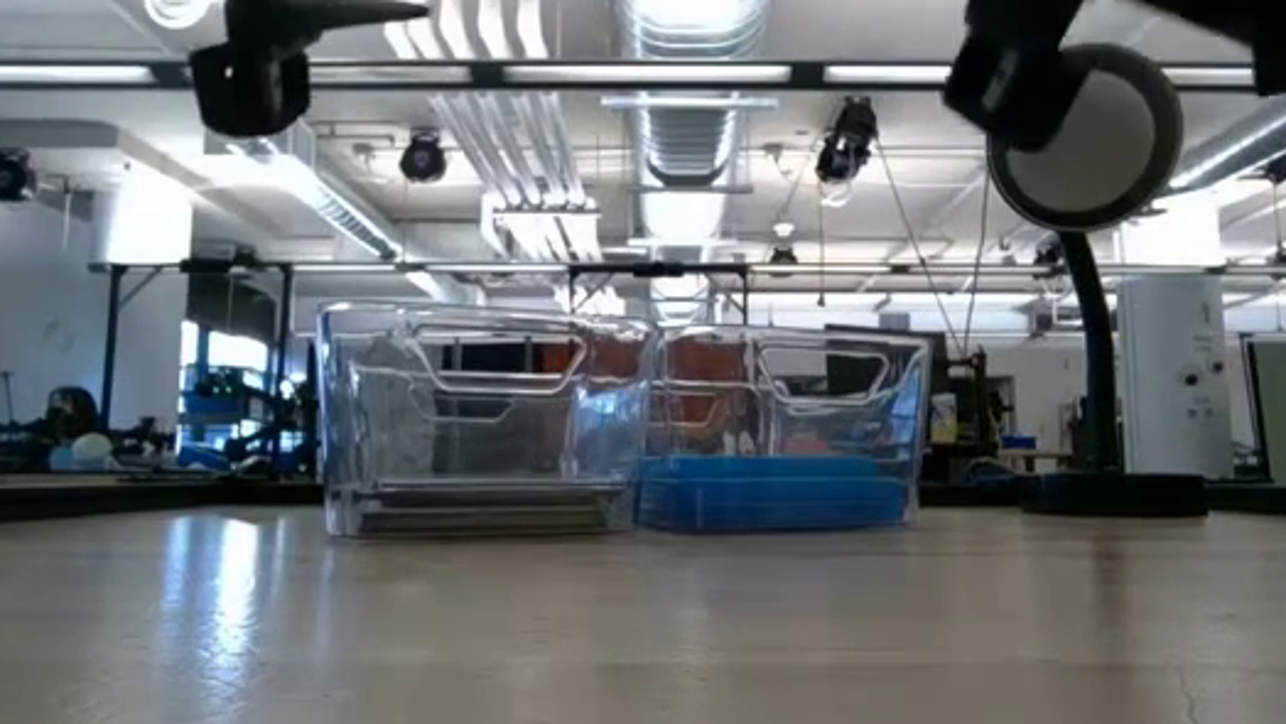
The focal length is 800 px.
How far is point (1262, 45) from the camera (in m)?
0.36
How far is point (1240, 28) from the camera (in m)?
0.35
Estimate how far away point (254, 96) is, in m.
0.39
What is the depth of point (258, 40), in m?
0.39
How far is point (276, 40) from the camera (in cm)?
38.0
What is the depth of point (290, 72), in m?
0.44
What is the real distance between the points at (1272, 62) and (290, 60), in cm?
48.5
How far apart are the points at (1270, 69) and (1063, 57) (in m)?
0.13
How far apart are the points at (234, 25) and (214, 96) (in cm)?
3.6
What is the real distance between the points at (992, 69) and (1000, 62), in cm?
0.4
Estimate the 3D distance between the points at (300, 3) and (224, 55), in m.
0.05
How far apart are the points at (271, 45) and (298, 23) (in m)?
0.02
